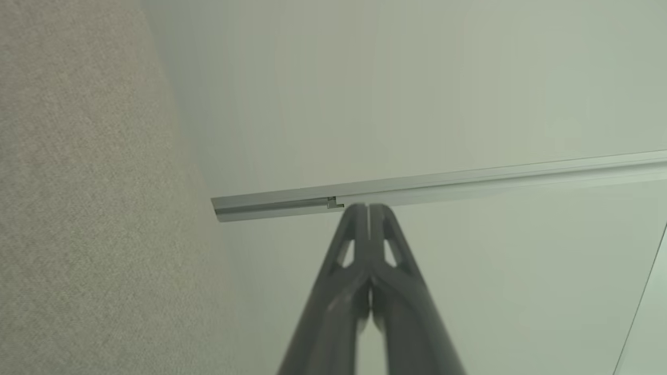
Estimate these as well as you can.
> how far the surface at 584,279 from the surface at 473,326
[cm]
33.4 cm
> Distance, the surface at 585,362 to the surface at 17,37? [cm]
152.5 cm
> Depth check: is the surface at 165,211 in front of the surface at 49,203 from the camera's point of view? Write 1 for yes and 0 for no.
0
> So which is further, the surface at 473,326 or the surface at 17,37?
the surface at 473,326
